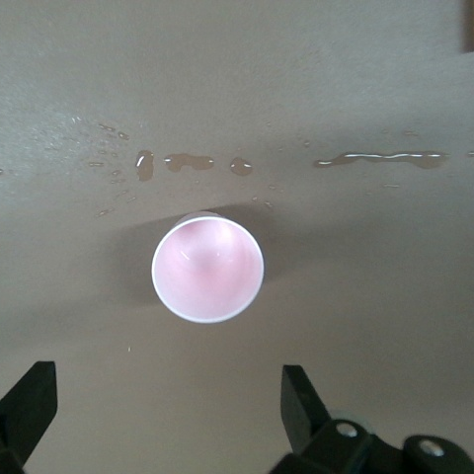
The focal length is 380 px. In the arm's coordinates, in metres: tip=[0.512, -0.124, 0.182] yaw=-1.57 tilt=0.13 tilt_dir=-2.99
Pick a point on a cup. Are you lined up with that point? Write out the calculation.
Cup: pixel (206, 267)
Where the gripper would land: (176, 290)
Gap right in the picture ~ 0.026 m
Gap up in the picture ~ -0.002 m
Picture right, in the arm's axes = (cos(yaw), sin(yaw)) = (cos(-1.57), sin(-1.57)) = (0.001, -1.000)
Picture up, in the arm's axes = (-sin(yaw), cos(yaw)) = (1.000, 0.001)
Move = gap right * picture right + gap up * picture up = 0.026 * (0.001, -1.000) + (-0.002) * (1.000, 0.001) = (-0.002, -0.026) m
Target = tip + move = (0.512, -0.124) + (-0.002, -0.026) = (0.510, -0.150) m
Length of the move = sqrt((-0.002)**2 + (-0.026)**2) = 0.026 m
Lined up (within 0.02 m)? 0.026 >= 0.02, so no
